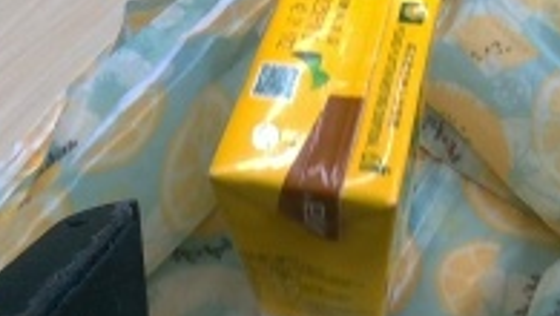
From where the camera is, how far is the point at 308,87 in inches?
5.52

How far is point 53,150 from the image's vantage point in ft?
0.670

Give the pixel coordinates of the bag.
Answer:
(532, 282)

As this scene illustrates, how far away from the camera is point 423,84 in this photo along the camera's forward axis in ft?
0.471

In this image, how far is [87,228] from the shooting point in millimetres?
88

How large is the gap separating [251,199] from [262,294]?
5.7 cm

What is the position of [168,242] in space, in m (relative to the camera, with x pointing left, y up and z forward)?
(0.035, -0.027, 0.201)

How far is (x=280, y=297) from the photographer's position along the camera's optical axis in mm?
180

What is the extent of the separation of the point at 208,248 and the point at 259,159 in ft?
0.382

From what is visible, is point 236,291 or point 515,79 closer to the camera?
point 515,79

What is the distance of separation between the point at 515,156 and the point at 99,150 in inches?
5.34

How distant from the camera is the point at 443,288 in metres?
0.218

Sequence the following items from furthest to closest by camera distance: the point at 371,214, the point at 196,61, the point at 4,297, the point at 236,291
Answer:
the point at 236,291 → the point at 196,61 → the point at 371,214 → the point at 4,297

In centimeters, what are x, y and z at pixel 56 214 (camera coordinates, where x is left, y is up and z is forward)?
(5.7, -1.5, 16.6)

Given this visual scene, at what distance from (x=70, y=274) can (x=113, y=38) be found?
0.829 ft

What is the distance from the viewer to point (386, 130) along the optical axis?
13.2 centimetres

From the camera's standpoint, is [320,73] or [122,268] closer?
[122,268]

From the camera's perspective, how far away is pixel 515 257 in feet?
0.724
